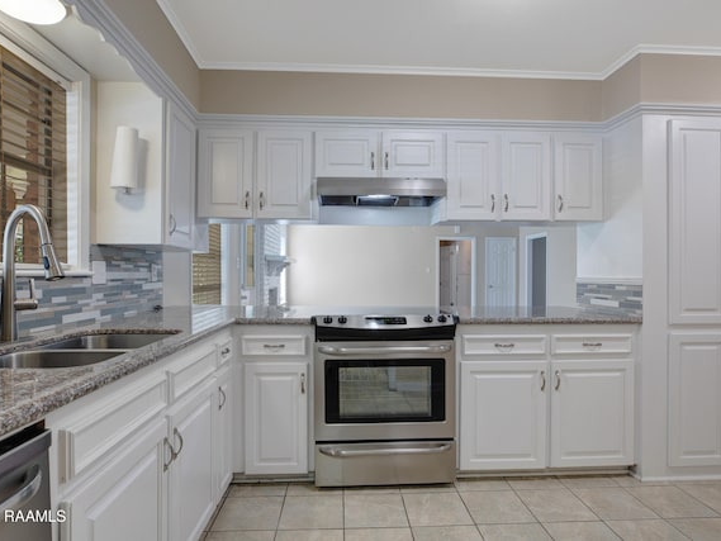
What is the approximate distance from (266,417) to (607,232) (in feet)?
8.00

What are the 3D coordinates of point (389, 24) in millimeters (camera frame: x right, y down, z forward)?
(160, -1346, 2323)

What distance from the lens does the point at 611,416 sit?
2.46 m

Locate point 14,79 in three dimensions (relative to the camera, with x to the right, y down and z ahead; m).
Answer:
(-1.37, -0.76, 1.68)

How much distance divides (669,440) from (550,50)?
2407mm

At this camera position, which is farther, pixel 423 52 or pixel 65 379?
pixel 423 52

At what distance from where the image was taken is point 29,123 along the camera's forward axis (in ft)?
5.78

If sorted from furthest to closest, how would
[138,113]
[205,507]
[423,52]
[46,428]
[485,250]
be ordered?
[485,250]
[423,52]
[138,113]
[205,507]
[46,428]

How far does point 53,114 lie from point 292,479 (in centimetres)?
220

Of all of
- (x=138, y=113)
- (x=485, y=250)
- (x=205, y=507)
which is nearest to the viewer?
(x=205, y=507)

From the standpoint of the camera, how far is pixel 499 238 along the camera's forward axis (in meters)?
6.30

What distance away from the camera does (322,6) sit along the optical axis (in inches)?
85.7

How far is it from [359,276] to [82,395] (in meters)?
5.35

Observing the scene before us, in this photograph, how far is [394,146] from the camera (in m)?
2.78

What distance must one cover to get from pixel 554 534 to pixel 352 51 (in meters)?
2.80

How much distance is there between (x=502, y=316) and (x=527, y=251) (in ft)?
8.29

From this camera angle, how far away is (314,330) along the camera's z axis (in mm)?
2378

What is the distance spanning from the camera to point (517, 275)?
5.16m

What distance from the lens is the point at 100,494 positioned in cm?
103

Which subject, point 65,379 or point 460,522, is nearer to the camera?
point 65,379

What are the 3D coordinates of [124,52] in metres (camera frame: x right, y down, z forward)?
(-1.03, -0.95, 1.85)

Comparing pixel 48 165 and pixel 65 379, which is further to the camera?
pixel 48 165

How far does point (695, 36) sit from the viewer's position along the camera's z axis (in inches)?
95.1
